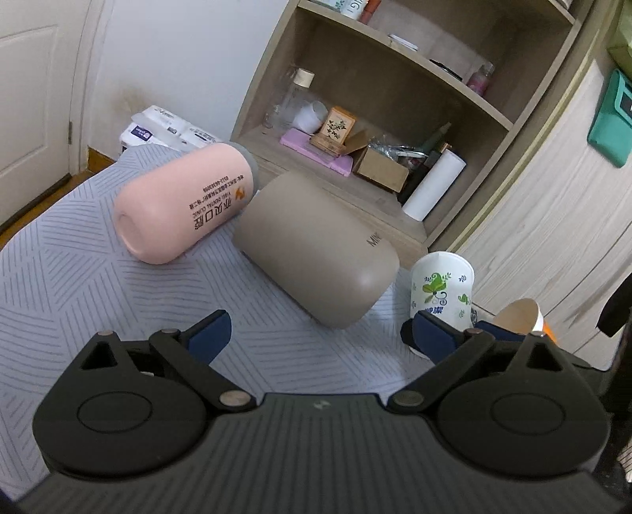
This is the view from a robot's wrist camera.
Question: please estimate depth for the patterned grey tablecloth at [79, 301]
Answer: 5.3 in.

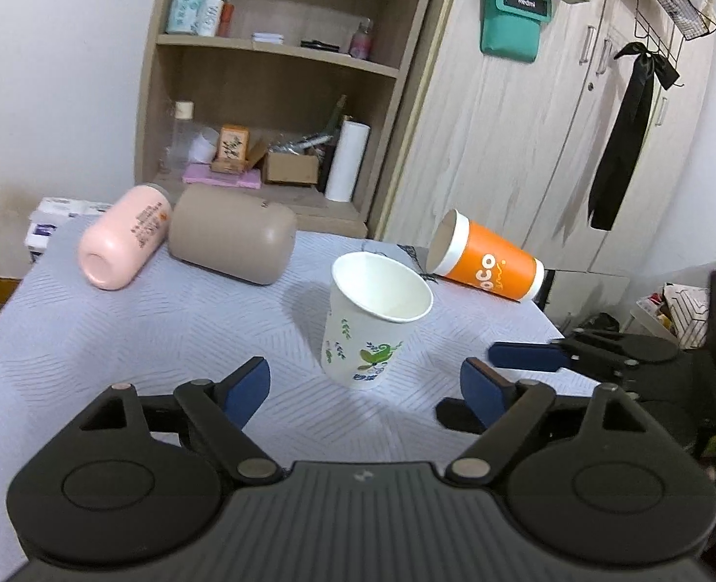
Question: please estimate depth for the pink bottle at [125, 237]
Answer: 9.9 in.

